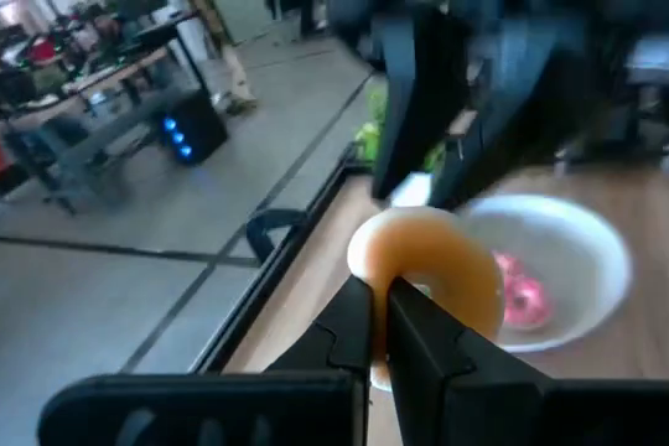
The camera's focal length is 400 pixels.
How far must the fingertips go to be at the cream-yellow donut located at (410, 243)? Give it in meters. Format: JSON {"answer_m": 0.017}
